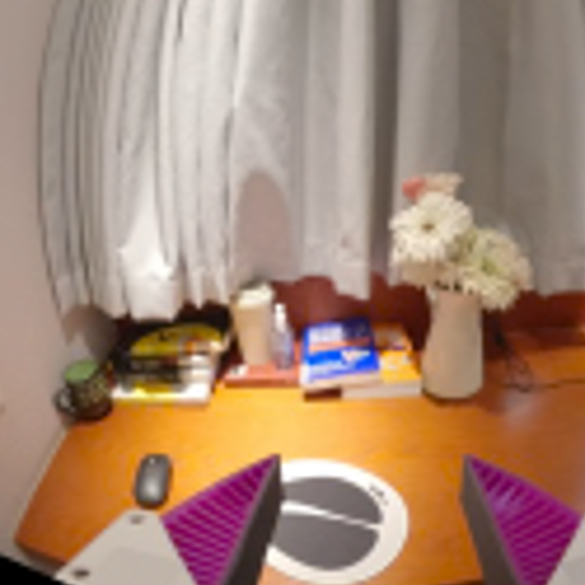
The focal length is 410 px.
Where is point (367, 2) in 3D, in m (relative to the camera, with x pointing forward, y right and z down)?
(0.543, 0.099, -0.481)

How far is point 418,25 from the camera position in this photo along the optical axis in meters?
0.576

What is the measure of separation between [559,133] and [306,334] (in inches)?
26.04

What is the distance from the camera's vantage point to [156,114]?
0.603m

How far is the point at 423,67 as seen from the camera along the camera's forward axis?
1.970 ft

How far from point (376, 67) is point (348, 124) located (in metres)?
0.137

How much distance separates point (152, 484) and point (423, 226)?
1.865ft

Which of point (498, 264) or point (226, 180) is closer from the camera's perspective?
point (498, 264)

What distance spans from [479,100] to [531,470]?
693 millimetres

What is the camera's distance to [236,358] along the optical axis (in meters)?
0.869

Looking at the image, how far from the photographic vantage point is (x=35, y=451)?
58.5cm

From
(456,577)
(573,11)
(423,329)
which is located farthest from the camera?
(423,329)

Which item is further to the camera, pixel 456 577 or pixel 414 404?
pixel 414 404

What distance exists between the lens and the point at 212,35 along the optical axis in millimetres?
560

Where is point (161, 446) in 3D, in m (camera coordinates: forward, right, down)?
(0.658, -0.239, 0.264)

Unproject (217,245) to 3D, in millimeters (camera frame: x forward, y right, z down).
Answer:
(691, -130, -80)

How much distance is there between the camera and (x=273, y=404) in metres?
0.749

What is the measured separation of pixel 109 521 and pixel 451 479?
52.6 centimetres

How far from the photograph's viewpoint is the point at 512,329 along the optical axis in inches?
35.31

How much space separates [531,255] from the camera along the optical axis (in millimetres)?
706

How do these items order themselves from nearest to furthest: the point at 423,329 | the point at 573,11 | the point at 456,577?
the point at 456,577 < the point at 573,11 < the point at 423,329

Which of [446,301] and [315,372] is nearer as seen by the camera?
[446,301]

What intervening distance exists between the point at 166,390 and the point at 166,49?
0.619 m
